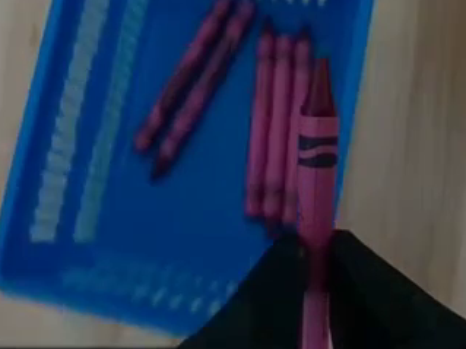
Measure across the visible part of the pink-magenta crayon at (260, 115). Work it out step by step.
Actual size ~ 8.9 cm
Opposite edges: (252, 217), (268, 19)
Apparent size = sqrt((268 - 252)**2 + (217 - 19)**2) = 199 px
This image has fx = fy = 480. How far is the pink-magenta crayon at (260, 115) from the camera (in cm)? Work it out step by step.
Distance = focal length * actual size / apparent size = 480 * 8.9 / 199 = 21.5 cm
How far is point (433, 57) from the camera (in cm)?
20.8
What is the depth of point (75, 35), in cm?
17.7
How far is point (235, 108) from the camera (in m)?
0.213
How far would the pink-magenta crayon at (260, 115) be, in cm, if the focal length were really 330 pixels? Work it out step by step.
Distance = focal length * actual size / apparent size = 330 * 8.9 / 199 = 14.8 cm
